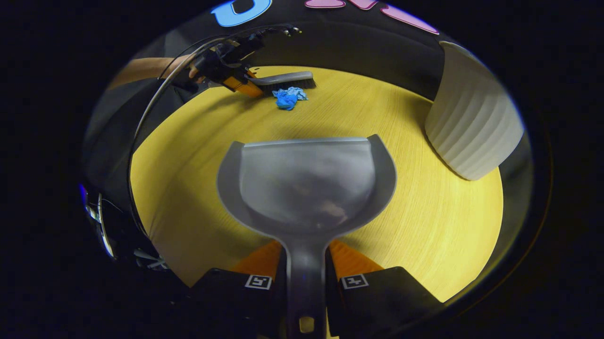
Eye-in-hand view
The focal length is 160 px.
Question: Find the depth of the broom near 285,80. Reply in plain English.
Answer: Its depth is about 26.5 cm.

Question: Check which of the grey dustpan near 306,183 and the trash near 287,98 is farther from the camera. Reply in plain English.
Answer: The trash is the more distant one.

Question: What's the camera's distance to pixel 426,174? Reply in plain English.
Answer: The depth is 16.5 cm.

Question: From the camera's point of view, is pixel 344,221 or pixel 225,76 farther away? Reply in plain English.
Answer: Pixel 225,76 is farther.

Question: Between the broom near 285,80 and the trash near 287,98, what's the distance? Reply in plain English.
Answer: ~7.2 cm

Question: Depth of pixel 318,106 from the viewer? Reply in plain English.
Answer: Pixel 318,106 sits about 25.9 cm away.

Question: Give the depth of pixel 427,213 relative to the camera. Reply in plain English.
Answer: The depth is 13.6 cm.

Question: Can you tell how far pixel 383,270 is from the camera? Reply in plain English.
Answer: 6.4 cm.

